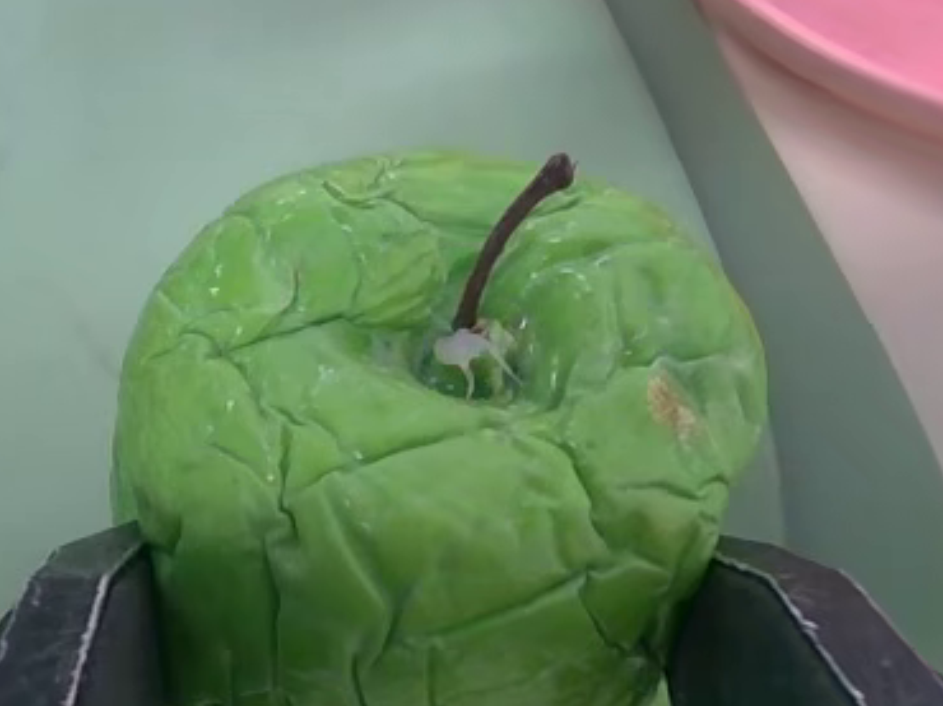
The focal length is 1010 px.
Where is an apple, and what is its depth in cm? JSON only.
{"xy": [439, 419], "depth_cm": 8.2}
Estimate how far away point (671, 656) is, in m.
0.090
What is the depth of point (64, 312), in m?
0.177
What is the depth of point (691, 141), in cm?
17.8
